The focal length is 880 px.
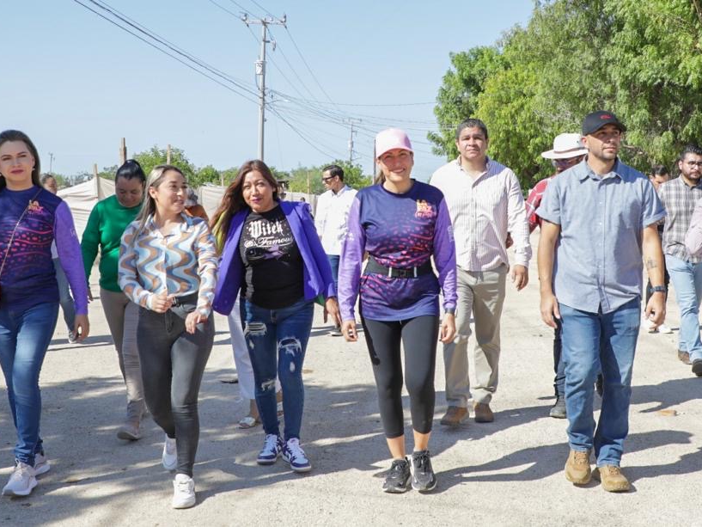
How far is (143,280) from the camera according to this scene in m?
4.51

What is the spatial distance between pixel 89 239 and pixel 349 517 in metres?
2.55

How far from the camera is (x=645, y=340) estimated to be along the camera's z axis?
9.12m

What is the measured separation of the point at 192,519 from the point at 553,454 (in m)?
2.22

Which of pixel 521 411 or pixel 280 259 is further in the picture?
pixel 521 411

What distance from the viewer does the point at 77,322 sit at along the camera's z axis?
455cm

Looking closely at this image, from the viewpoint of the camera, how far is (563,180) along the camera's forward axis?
15.3 ft

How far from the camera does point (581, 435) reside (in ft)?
15.3

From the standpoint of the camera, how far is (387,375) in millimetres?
4594

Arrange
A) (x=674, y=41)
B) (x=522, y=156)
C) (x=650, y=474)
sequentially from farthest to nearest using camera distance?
(x=522, y=156) > (x=674, y=41) > (x=650, y=474)

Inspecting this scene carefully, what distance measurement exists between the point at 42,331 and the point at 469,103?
55.5m

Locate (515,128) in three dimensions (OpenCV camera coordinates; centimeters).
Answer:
(855, -702, 4664)

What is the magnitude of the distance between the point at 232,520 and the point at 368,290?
1.34 metres

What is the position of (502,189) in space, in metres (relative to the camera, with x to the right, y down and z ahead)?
(0.99, -0.48, 5.87)

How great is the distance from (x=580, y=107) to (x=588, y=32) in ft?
7.22

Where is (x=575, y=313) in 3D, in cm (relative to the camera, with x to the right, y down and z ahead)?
(115, 26, 462)

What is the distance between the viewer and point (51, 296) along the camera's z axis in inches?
178

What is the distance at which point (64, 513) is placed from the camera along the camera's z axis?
421 cm

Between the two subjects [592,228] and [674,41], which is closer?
[592,228]

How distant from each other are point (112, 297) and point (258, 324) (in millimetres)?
1190

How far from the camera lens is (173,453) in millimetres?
4827

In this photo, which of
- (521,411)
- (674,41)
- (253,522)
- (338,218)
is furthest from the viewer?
(674,41)

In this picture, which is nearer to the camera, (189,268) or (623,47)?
(189,268)
